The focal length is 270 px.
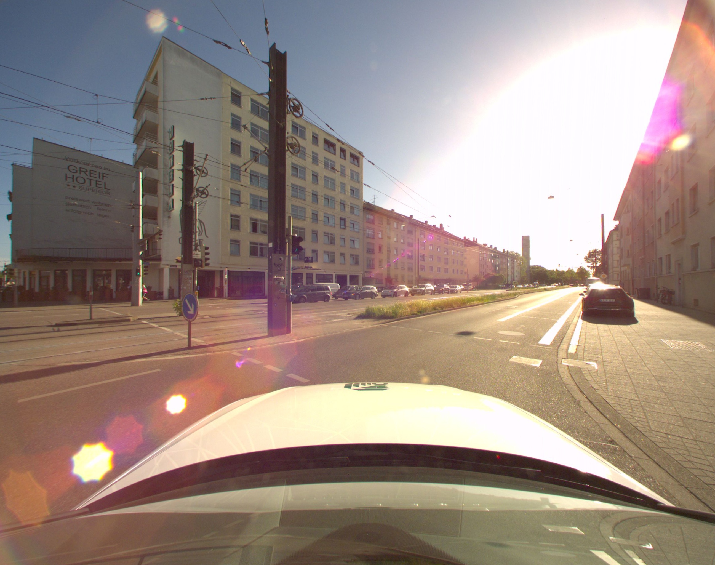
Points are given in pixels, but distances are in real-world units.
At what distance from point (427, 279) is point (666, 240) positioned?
46.0 m

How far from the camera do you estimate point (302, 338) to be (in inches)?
280

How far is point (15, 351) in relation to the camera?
18.6ft

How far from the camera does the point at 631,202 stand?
36654 millimetres

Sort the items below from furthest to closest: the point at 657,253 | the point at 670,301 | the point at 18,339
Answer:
the point at 657,253 > the point at 670,301 > the point at 18,339

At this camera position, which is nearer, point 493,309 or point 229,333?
point 229,333

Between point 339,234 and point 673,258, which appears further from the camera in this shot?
point 339,234

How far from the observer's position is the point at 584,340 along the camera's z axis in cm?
713

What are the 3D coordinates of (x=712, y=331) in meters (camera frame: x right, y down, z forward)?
(10.63, 1.53, 8.12)

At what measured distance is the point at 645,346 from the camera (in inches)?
248

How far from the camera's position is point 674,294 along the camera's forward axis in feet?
57.3

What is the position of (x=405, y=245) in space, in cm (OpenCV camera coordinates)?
(935, -755, 5834)

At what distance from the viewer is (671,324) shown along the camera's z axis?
9795mm

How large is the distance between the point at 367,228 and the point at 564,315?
38.7 metres

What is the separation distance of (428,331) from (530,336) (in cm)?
285

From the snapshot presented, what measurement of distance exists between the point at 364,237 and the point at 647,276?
3593 cm

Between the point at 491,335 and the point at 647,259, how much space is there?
3128cm

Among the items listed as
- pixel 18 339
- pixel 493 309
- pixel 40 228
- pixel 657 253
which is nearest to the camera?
pixel 18 339

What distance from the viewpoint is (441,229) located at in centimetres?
7896

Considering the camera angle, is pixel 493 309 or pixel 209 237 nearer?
pixel 493 309

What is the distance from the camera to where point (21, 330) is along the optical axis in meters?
8.35

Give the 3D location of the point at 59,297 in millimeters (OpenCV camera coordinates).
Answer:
(-27017, 1444, 23900)

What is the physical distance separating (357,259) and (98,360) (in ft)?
137
